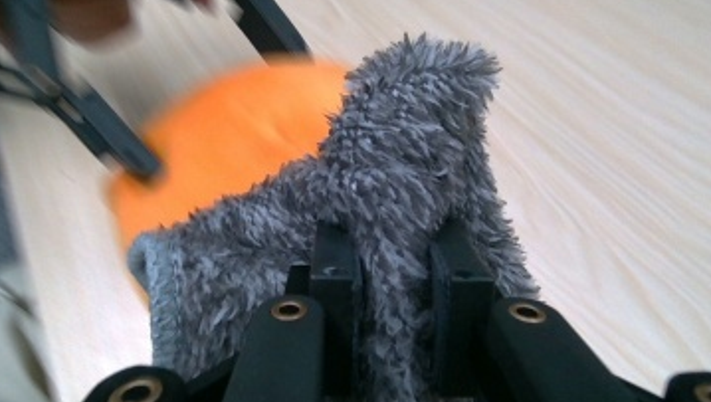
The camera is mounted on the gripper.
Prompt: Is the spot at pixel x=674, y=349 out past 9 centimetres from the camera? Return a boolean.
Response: true

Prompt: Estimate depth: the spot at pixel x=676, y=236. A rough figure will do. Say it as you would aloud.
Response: twenty-three centimetres

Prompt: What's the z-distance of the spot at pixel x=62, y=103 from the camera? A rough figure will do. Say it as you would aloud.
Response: fourteen centimetres

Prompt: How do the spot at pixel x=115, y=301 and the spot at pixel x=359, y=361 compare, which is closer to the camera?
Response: the spot at pixel x=359, y=361

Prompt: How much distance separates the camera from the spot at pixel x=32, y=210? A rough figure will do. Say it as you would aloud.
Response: twenty-three centimetres

